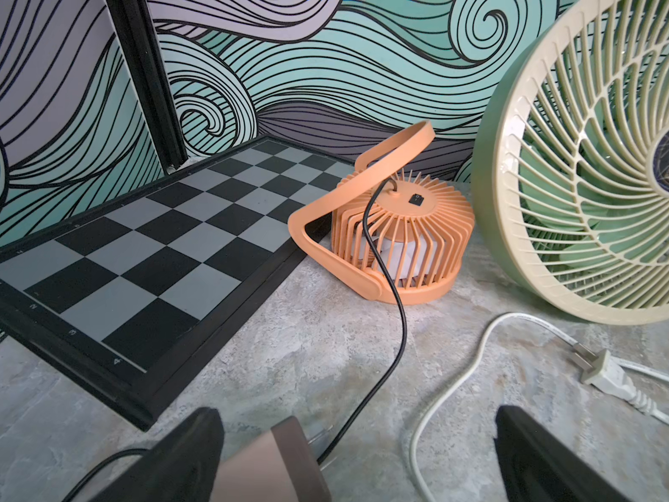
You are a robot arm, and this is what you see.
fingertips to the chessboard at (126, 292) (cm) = 17.2
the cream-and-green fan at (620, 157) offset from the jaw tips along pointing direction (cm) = 13.4
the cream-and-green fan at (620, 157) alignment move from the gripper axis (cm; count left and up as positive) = -17.5, +5.8
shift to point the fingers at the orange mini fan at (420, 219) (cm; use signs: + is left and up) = -4.9, +1.1
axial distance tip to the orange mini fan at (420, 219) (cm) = 15.1
